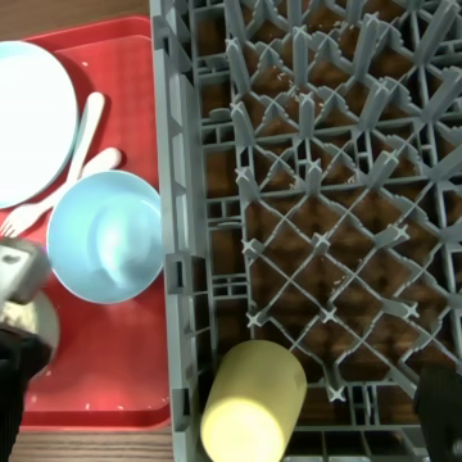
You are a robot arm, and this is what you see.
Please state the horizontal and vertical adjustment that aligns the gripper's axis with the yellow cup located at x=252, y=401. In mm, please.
22 millimetres to the right, then 146 millimetres down
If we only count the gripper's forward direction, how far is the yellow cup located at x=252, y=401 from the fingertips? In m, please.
0.131 metres
